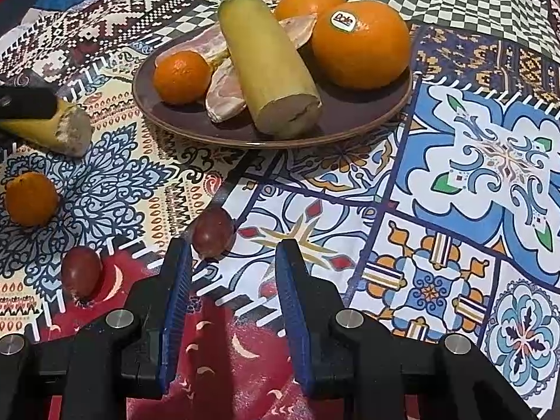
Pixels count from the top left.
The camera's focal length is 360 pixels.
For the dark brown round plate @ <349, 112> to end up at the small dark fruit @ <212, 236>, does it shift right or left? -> Left.
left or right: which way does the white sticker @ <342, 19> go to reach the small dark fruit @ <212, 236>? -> Left.
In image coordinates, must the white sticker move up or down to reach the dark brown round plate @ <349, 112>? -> Down.
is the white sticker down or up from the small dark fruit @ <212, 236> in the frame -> Up.
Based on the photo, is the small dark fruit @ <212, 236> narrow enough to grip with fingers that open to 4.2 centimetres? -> Yes.
